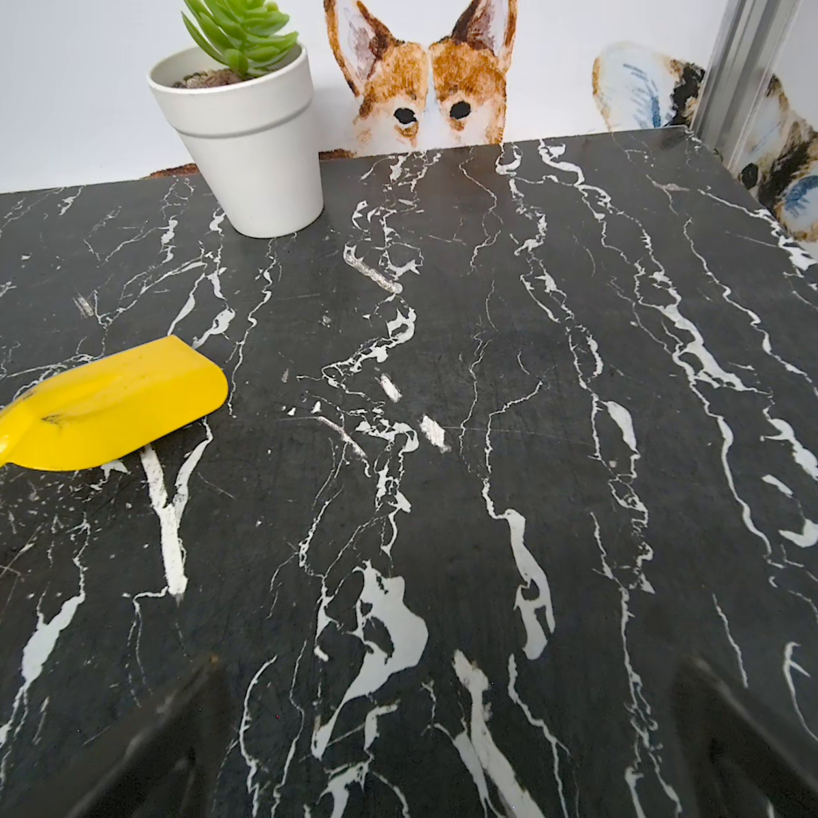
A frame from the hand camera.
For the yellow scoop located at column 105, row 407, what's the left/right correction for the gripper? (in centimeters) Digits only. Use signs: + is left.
+15.0
